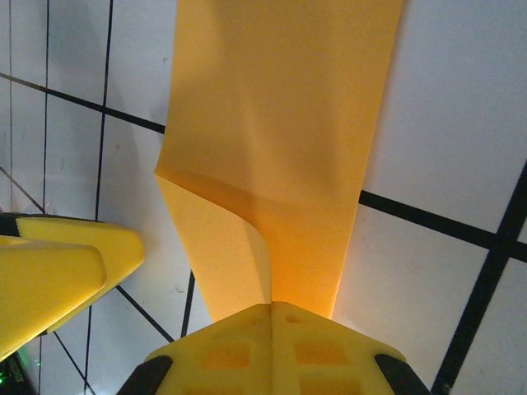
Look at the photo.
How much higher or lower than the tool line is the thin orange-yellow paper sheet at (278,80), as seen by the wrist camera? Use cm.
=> 6.0 cm up.
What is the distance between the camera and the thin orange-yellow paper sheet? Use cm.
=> 10.8 cm.
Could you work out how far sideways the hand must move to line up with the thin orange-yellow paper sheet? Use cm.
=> 0.3 cm to the right.
